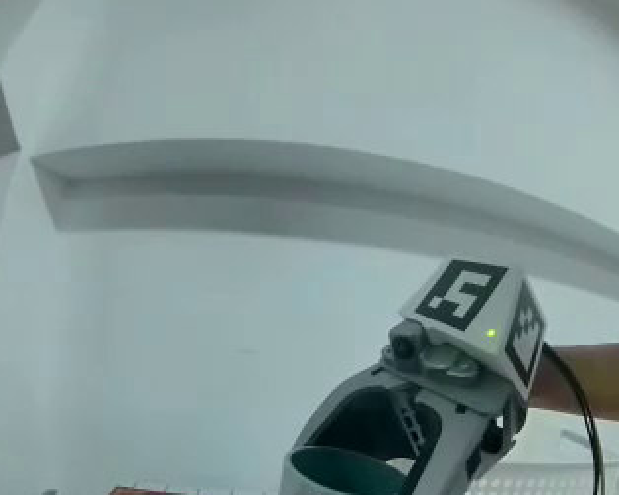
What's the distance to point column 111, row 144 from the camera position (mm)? ~654 millimetres
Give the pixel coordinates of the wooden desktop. I can't see the wooden desktop here.
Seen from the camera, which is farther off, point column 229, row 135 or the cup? point column 229, row 135
